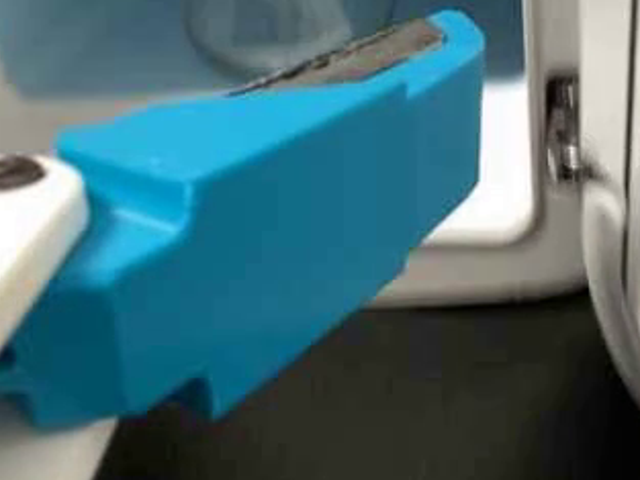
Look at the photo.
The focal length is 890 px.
Q: Pixel [162, 3] is how far from pixel [328, 348], in inches? Just the number.
A: 9.3
Q: What's the camera depth reading for pixel [154, 478], in inches? Just the number.
A: 9.7
Q: Who's farther from the camera here, pixel [495, 215] or pixel [326, 37]?
A: pixel [326, 37]
Q: Okay, pixel [328, 348] versus pixel [162, 3]: which one's closer to the camera?
A: pixel [328, 348]
